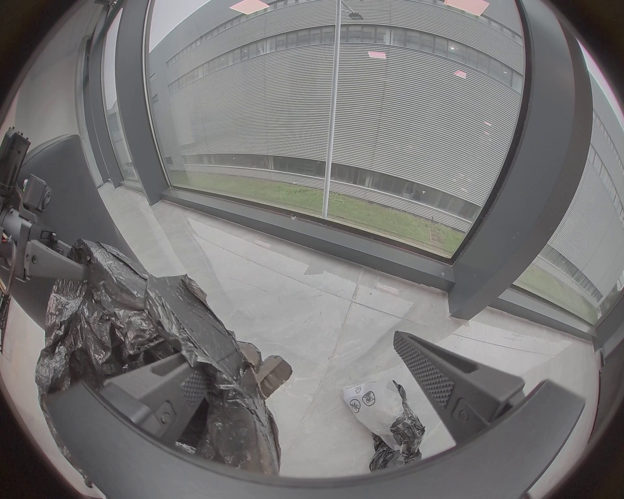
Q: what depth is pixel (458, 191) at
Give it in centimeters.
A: 30.0
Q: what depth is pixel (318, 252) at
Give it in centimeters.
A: 49.7
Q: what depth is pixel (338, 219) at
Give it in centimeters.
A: 49.8
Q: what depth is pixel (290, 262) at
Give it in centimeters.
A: 46.3
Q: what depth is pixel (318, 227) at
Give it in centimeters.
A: 50.5
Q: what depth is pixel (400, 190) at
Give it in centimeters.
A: 36.9
